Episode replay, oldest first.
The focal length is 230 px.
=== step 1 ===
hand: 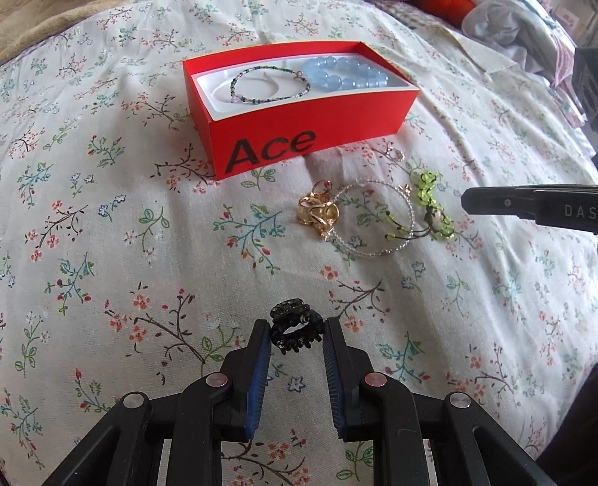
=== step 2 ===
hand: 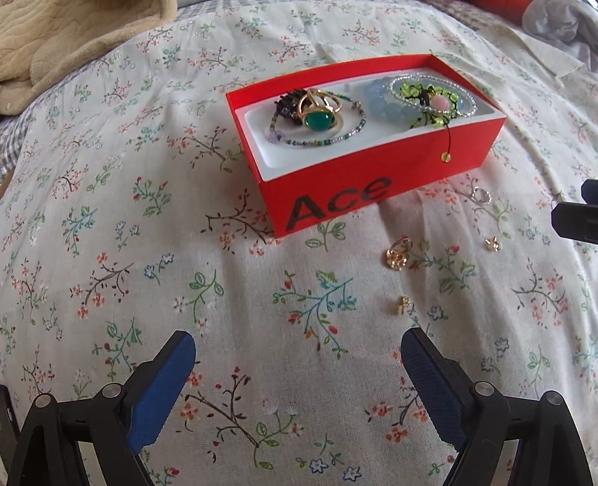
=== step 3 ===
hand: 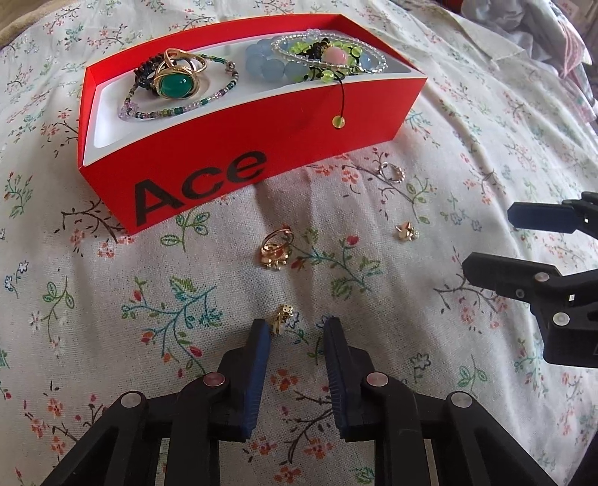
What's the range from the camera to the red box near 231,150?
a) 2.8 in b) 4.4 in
b
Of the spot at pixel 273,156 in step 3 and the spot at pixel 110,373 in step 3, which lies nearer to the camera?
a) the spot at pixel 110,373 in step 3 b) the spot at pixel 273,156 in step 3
a
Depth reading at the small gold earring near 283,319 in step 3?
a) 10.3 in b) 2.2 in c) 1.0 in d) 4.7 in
d
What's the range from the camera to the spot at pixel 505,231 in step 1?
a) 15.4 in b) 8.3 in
b
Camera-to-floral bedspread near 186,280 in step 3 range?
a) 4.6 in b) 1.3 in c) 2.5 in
a
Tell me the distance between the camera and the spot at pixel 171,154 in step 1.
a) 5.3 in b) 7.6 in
b
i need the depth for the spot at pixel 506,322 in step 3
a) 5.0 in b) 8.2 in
a
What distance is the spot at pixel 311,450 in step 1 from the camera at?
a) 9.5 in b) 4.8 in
b
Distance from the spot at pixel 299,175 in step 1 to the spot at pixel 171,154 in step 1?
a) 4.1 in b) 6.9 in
a
